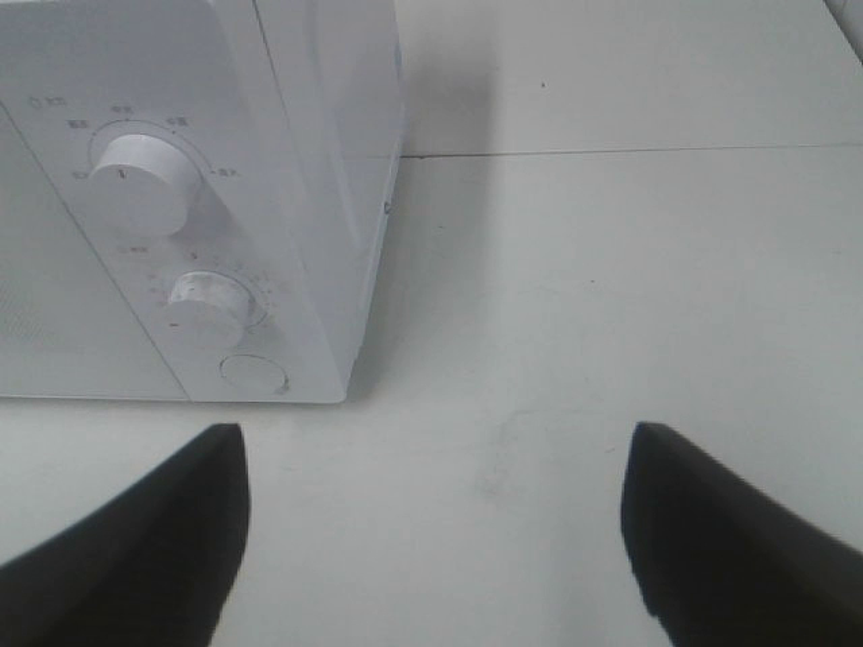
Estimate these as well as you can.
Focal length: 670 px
<question>left or right: gripper position relative to the round button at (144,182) in the image?</question>
<answer>right</answer>
<question>Determine whether the dial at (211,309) must move left or right to become horizontally centred in the image.</question>
<answer>right</answer>
<question>Is the dial located up or down from the round button, as seen in the picture?</question>
<answer>down</answer>
